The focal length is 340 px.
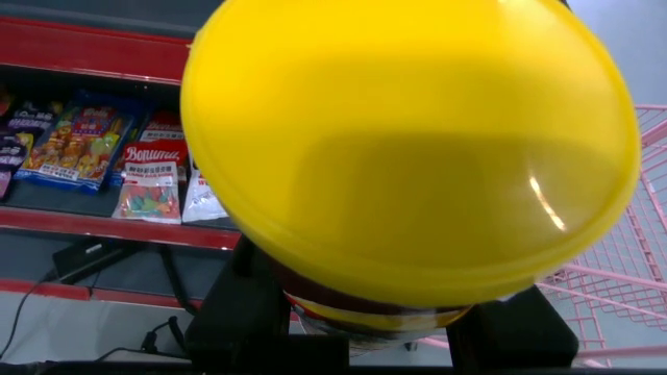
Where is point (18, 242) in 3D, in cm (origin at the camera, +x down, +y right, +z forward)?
(15.9, -91.8, 100.1)

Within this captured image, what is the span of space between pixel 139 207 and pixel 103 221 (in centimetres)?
7.1

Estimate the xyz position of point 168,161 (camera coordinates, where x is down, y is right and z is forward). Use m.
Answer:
(-0.050, -0.314, 0.657)

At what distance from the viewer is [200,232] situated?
25.60 inches

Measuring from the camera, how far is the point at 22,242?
1.001 metres

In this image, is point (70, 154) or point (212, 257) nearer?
point (70, 154)

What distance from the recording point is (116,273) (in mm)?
987

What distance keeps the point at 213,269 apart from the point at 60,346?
454mm

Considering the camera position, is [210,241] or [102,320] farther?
[102,320]

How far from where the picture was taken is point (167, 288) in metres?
0.977

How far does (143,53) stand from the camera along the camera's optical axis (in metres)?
0.296

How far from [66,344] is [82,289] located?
6.21 inches

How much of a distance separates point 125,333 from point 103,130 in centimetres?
60.8

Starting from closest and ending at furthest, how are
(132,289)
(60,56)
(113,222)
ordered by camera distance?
(60,56) → (113,222) → (132,289)

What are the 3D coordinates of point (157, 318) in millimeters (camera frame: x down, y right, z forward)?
(378, -501, 986)

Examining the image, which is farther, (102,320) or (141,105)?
(102,320)

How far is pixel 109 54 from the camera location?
0.299 m

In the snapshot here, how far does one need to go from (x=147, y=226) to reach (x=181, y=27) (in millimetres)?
464

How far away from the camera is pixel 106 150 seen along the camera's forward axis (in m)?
0.680

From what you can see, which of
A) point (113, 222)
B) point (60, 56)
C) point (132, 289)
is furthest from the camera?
point (132, 289)

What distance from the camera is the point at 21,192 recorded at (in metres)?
0.652

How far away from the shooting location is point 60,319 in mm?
975

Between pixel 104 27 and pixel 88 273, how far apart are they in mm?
920
